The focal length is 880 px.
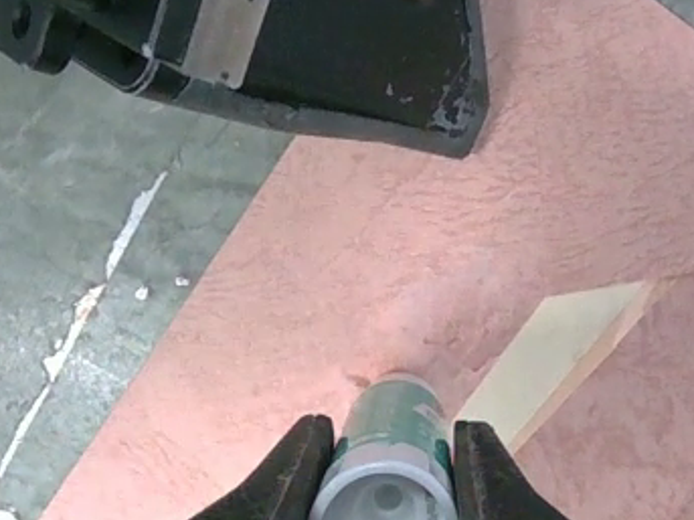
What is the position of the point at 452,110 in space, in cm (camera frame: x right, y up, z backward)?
(1.9, 2.7, -16.0)

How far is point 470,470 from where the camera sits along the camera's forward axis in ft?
0.375

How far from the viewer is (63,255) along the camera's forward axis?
0.191 metres

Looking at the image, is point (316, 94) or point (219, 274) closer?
point (316, 94)

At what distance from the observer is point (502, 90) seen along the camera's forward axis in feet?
0.574

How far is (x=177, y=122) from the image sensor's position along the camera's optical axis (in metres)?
0.186

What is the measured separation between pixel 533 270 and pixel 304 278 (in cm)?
4.7

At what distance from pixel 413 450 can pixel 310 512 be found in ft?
0.055

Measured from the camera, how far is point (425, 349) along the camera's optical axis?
0.180 m

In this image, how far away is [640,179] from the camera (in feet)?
0.565

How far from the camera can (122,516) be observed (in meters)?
0.193

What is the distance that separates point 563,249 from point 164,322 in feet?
0.277

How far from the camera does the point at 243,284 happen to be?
0.185 meters

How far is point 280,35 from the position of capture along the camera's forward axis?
4.73 inches

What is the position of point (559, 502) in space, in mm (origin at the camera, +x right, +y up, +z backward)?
(45, -51, -179)

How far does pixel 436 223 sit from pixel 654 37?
0.184 feet

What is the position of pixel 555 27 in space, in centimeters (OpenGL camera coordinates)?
(4.1, 4.5, -17.3)

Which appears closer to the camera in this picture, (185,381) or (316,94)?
(316,94)

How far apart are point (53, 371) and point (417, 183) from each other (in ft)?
0.288

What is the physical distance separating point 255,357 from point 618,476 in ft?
0.263
